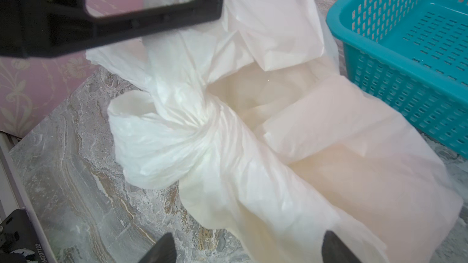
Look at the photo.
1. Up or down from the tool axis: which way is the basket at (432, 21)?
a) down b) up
b)
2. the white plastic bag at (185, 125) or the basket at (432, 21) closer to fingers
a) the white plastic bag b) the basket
a)
